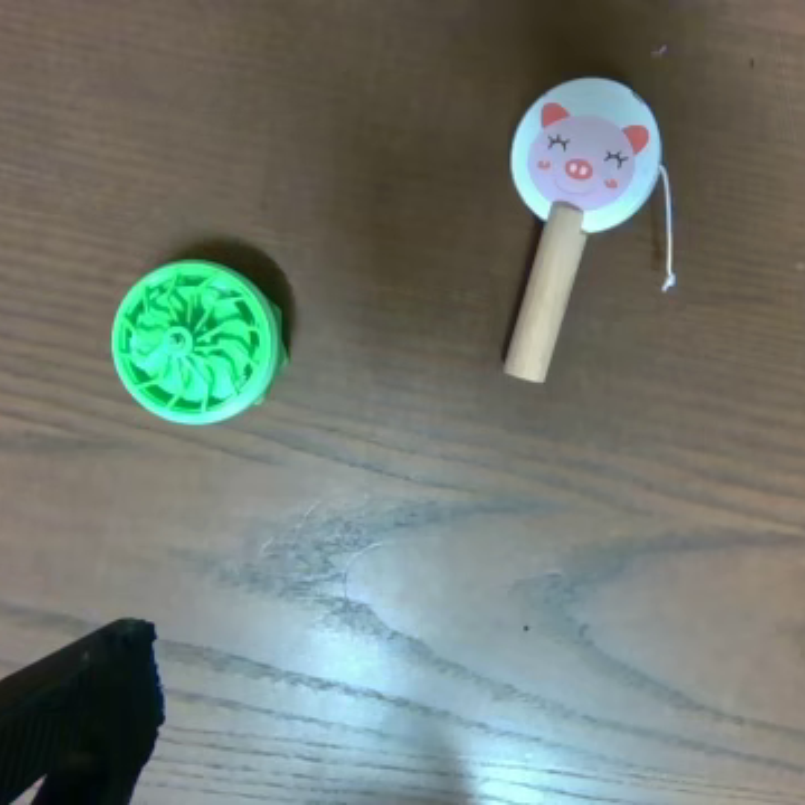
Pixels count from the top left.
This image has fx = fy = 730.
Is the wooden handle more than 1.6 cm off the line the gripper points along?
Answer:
yes
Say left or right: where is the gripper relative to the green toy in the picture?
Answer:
right
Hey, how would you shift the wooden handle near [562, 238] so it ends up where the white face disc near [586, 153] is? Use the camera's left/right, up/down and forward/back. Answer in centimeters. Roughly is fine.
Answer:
1 cm right; 3 cm up; 0 cm back
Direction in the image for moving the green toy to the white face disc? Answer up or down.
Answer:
up
